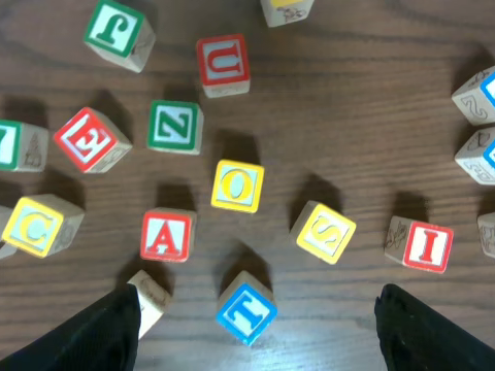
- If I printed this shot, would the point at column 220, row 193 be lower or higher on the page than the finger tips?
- Higher
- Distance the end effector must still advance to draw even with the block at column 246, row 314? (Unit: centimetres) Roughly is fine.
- Approximately 8 centimetres
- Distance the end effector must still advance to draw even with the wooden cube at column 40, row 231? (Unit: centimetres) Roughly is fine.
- Approximately 10 centimetres
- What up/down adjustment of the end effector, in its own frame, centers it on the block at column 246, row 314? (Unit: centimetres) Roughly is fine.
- Down: 9 centimetres
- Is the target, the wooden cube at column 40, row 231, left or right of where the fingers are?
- Left
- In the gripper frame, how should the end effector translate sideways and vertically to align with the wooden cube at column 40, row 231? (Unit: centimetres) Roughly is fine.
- Left: 13 centimetres; down: 4 centimetres
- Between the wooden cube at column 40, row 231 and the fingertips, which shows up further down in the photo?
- The fingertips
